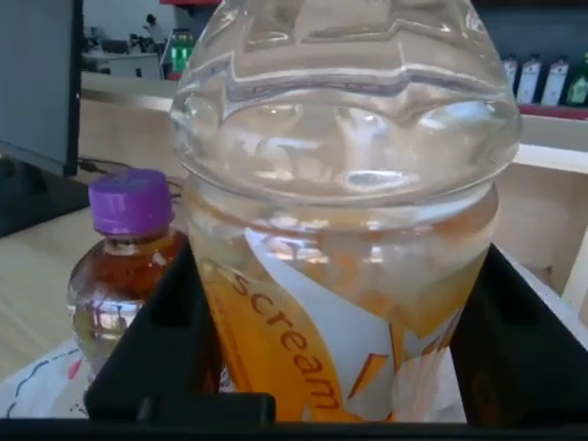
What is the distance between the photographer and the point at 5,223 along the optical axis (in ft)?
1.813

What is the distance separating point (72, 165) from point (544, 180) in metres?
0.516

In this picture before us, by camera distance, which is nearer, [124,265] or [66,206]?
[124,265]

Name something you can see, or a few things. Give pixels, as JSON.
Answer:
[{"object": "orange-labelled bottle", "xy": [348, 146]}]

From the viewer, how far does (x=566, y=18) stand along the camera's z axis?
1.602 m

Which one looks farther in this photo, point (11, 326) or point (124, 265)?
point (11, 326)

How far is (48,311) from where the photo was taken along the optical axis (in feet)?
1.310

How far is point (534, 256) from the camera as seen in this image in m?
0.449

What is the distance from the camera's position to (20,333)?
374 mm

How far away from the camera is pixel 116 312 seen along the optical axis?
12.3cm

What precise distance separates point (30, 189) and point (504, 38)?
6.192 feet

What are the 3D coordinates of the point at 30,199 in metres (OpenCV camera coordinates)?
(-0.405, -0.033, 0.619)

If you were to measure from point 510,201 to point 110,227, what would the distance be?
17.09 inches

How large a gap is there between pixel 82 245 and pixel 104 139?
0.336m

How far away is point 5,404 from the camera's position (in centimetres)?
17.5

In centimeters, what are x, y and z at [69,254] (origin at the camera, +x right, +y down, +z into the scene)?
(-27.5, 4.1, 49.3)

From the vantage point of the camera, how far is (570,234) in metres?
0.401

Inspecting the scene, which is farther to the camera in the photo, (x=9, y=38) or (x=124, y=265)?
(x=9, y=38)
